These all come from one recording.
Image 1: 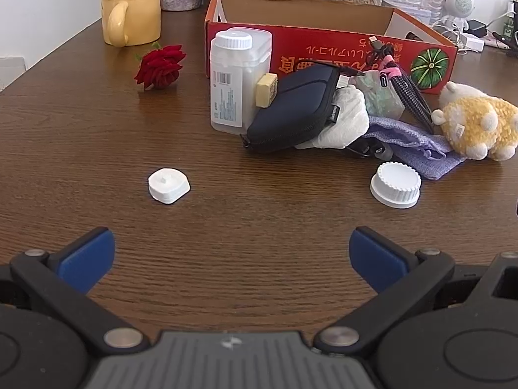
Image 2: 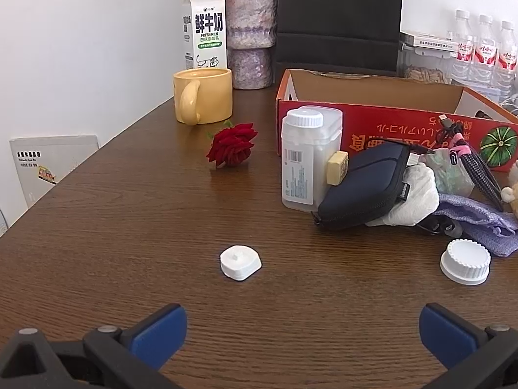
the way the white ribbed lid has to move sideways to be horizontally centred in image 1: left.
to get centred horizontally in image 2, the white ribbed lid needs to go left.
